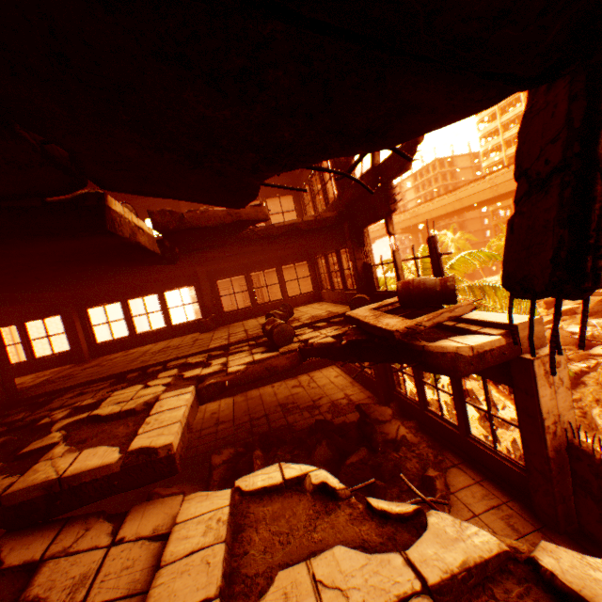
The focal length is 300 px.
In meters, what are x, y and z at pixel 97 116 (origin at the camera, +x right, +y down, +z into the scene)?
(-1.12, -1.02, 1.66)

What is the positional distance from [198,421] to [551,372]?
37.8 ft

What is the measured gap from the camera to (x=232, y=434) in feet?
31.0

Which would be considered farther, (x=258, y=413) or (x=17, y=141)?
(x=258, y=413)

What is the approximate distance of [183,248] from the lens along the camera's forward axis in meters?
7.45

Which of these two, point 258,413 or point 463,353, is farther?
point 258,413

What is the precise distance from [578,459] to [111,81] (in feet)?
19.9

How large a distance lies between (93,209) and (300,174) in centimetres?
1049

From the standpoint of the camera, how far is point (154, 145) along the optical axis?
1962 millimetres

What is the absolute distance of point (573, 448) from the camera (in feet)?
13.1

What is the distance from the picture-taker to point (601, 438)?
46.2ft

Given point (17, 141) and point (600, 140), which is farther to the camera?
point (17, 141)

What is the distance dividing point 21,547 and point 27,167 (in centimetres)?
337

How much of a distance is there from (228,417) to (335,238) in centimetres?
740

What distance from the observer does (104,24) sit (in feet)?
3.46

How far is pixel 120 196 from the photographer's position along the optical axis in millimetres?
11000

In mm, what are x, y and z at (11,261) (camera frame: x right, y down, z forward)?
(-4283, -592, 4457)

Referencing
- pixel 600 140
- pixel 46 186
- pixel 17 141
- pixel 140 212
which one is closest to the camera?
pixel 600 140

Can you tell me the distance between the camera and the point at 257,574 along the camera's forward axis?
6.93 feet

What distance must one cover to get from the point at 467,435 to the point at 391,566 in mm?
5388

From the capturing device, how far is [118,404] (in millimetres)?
5012

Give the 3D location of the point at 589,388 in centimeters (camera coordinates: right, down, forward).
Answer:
(1585, 478, 1655)

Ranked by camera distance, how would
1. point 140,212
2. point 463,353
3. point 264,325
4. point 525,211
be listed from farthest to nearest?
point 140,212 → point 264,325 → point 463,353 → point 525,211
